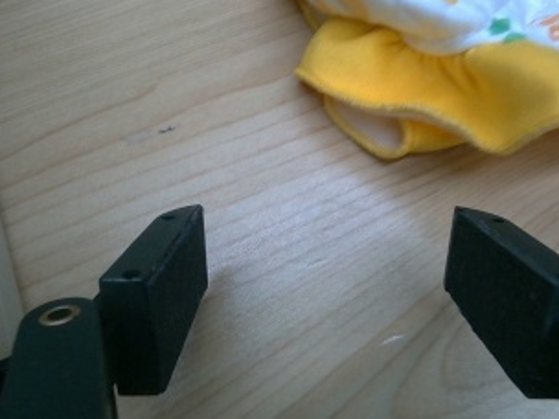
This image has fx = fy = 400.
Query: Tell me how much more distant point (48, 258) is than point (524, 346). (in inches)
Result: 1.9 inches
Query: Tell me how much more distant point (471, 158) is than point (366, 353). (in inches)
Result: 1.0 inches
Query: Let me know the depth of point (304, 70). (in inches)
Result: 5.2 inches
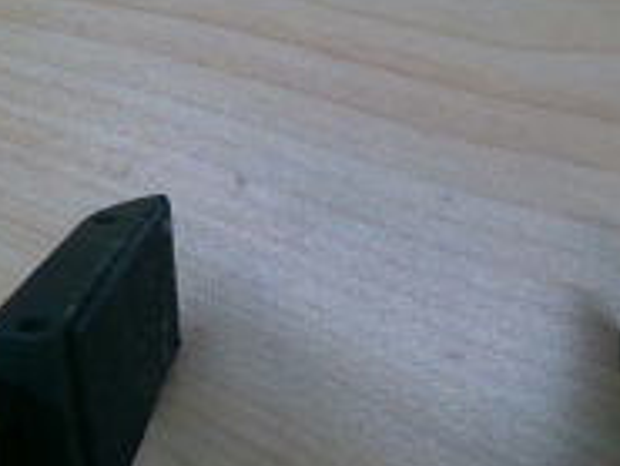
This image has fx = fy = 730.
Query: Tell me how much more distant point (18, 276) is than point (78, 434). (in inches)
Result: 2.0 inches
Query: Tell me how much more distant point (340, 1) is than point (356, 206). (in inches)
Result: 0.8 inches
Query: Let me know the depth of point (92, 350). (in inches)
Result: 2.5 inches
